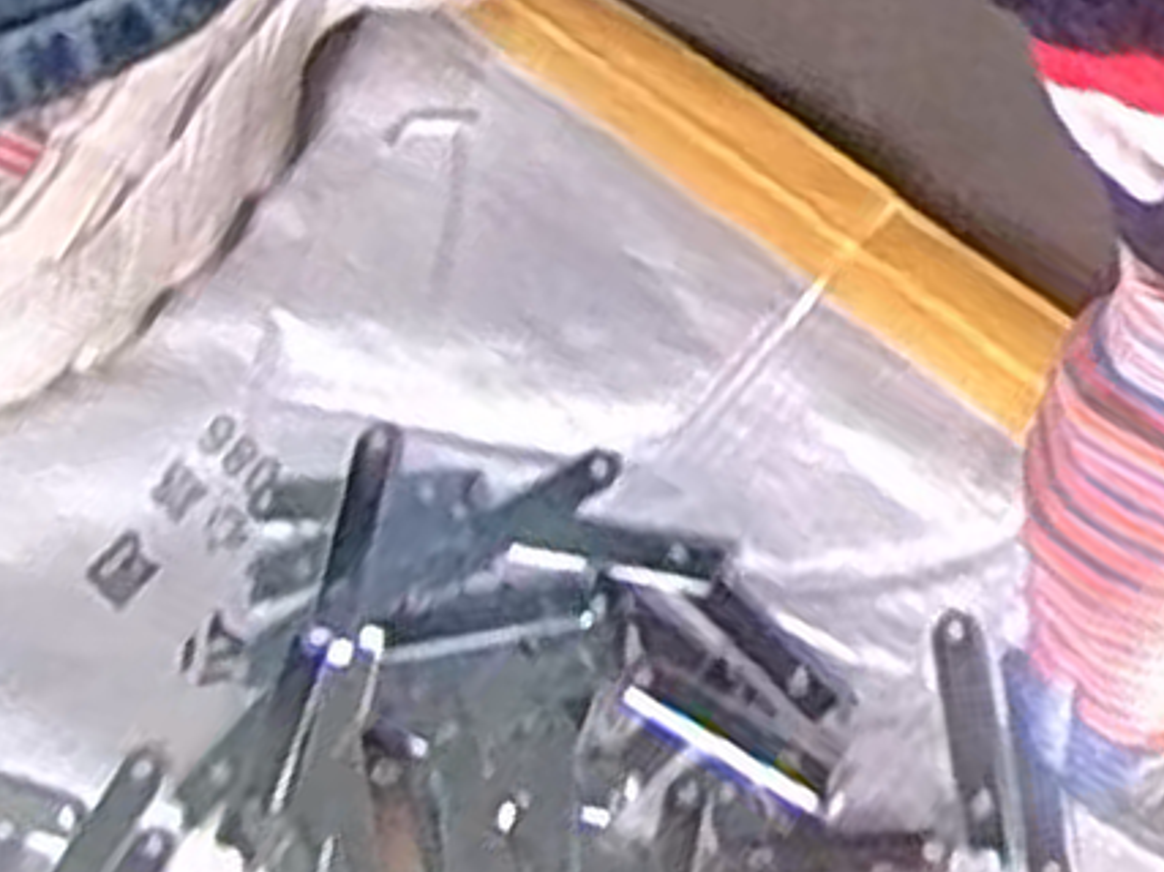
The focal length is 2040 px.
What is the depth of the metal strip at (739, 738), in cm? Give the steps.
Endpoints: (629, 681), (825, 806)
Physical span ≈ 5.0 cm
Span in pixels = sqrt((825 - 629)^2 + (806 - 681)^2) = 232 px
Distance from the camera = focal length * physical span / span in pixels = 2040 * 5.0 / 232 = 44.0 cm
